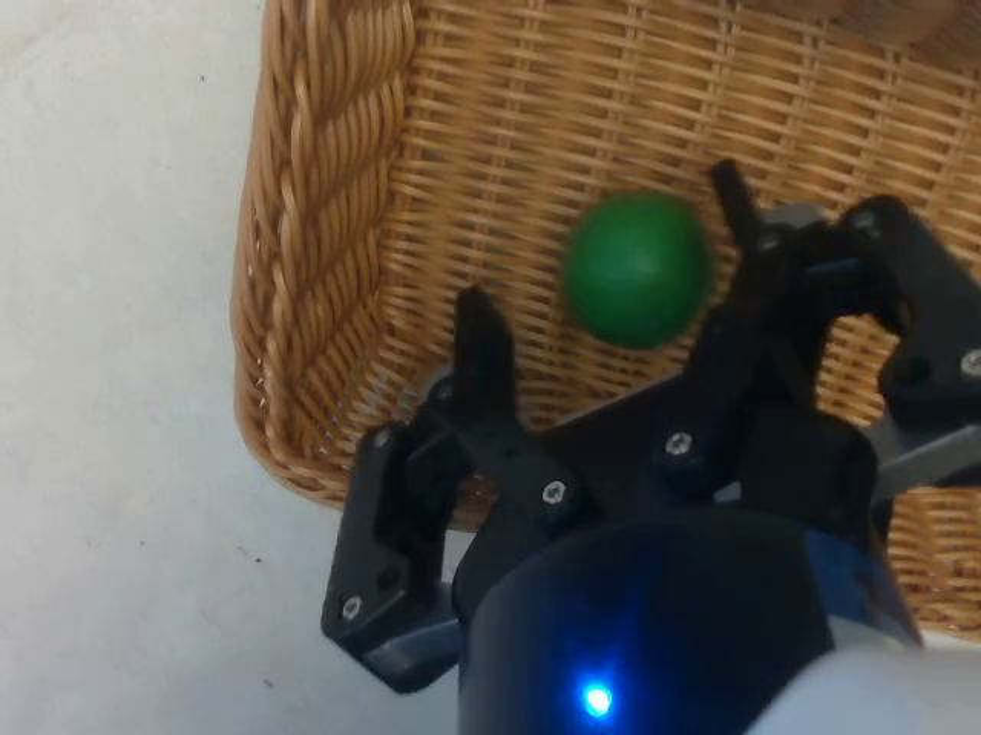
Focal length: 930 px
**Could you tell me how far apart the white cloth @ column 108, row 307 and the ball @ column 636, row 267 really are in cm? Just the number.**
17.7

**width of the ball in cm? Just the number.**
4.3

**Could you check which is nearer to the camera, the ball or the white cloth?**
ball

